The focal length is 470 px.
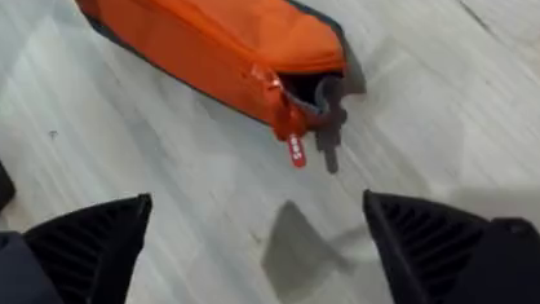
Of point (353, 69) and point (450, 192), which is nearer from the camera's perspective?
point (450, 192)

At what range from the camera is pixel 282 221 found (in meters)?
0.344

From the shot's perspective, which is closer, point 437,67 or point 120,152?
point 437,67

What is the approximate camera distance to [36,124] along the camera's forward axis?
43.3cm

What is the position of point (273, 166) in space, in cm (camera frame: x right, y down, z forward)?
(0.2, 1.1, 34.9)

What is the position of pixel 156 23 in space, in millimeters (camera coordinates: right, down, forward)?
(-73, -82, 303)

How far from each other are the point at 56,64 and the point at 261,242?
0.833 ft

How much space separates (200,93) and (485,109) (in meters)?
0.204

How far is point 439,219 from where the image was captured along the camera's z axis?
152mm

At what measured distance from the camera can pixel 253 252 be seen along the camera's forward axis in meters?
0.351

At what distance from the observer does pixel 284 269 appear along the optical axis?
0.342m

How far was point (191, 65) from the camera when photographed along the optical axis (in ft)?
1.053

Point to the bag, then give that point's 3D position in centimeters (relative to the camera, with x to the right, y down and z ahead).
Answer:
(197, 22), at (-4.3, -7.6, 27.6)

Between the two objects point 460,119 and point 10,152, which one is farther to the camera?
point 10,152

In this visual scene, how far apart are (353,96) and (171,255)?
0.619 ft

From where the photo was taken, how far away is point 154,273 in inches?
14.97

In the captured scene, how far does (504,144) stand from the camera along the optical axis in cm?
29.8

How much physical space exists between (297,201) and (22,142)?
10.84 inches
